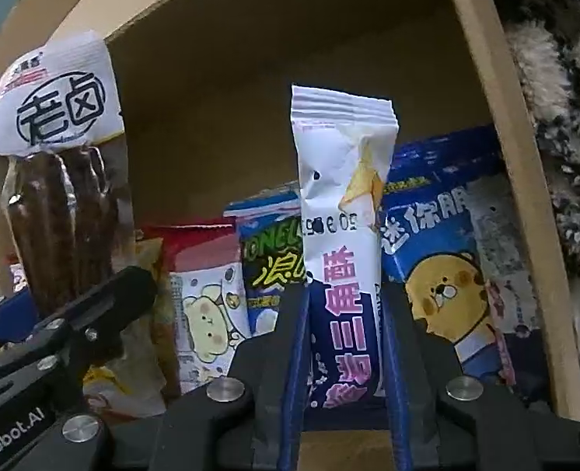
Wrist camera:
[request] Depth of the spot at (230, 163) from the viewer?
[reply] ~268 mm
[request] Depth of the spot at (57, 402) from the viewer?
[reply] ~114 mm
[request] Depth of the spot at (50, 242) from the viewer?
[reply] ~177 mm
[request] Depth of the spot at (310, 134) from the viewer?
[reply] ~114 mm
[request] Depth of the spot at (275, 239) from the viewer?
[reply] ~219 mm
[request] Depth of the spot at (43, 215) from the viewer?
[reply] ~175 mm
